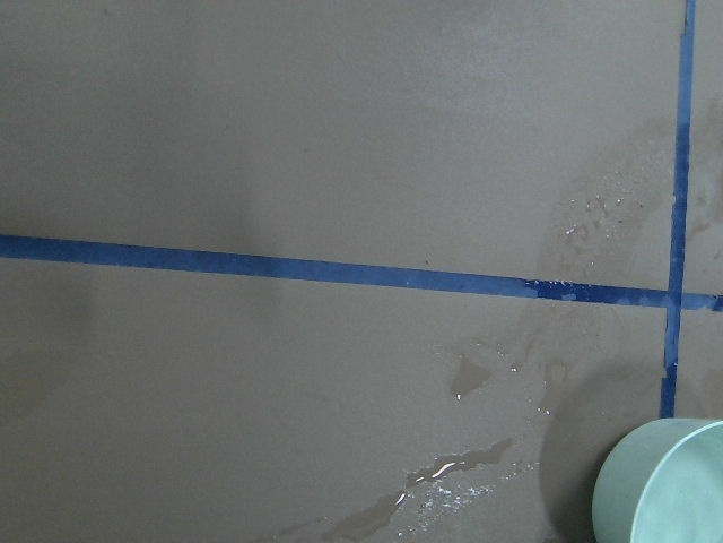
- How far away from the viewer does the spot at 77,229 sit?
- 0.232 m
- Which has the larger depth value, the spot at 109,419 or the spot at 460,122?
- the spot at 460,122
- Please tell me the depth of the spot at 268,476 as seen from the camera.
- 0.253 m
